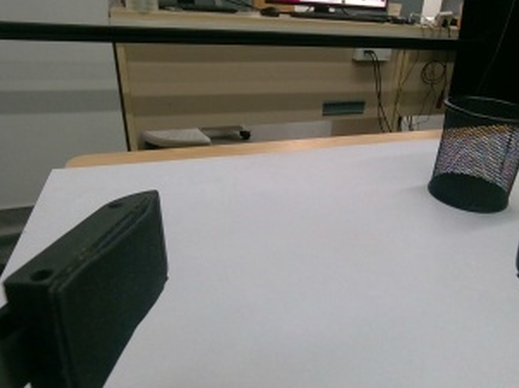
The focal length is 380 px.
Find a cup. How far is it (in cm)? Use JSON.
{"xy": [480, 150], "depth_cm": 35.3}
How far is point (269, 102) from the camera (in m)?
1.558
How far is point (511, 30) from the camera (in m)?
1.328
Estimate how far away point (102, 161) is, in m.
0.480
